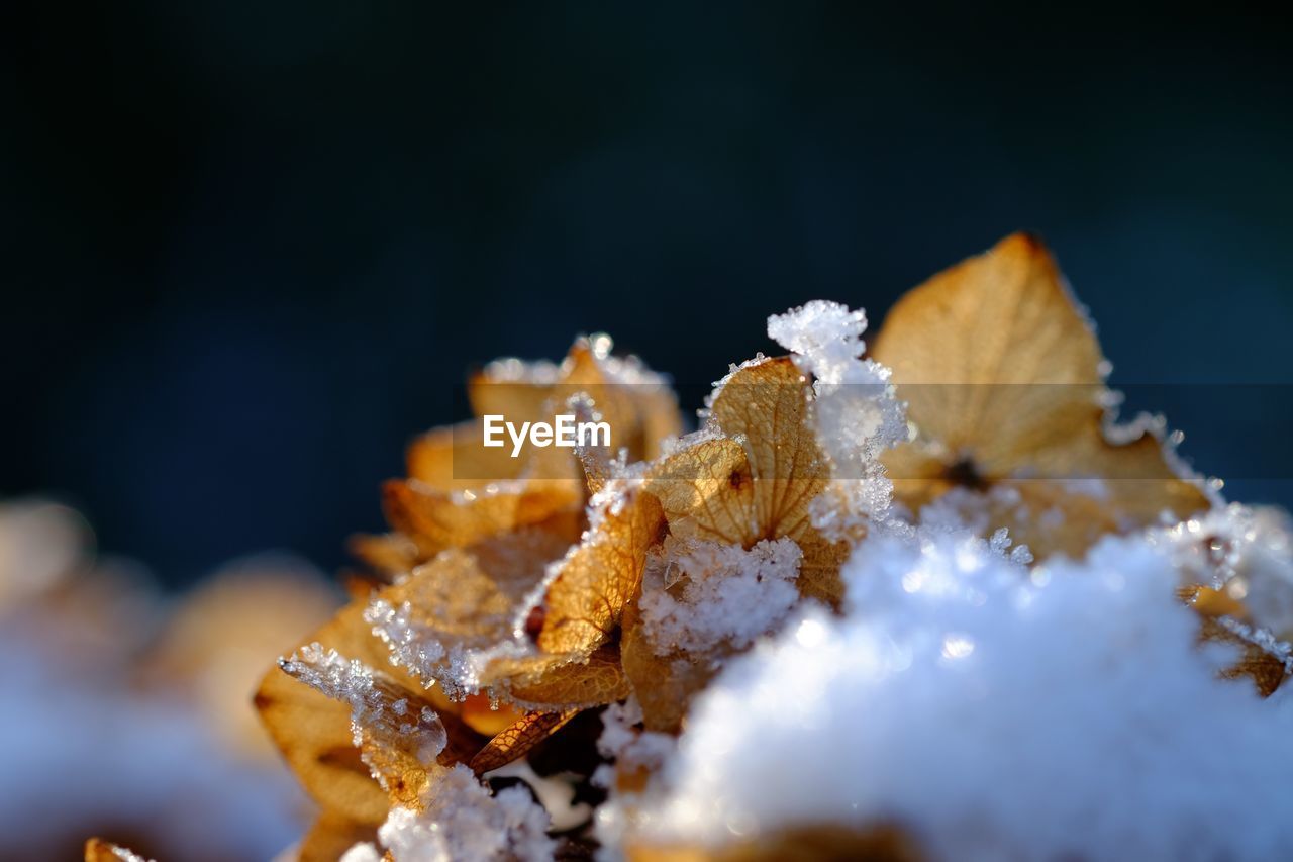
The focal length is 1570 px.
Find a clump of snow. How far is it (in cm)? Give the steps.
Pixel: (846, 411)
Edge pixels: (822, 300), (869, 520)
Size in pixels = sqrt((869 - 822)^2 + (520 - 300)^2) = 225 px
True size: about 1.4 cm
Distance = focal length * true size / size in pixels = 1570 * 1.4 / 225 = 9.8 cm
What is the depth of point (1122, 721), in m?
0.08
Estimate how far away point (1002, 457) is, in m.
0.12
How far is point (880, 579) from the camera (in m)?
0.09
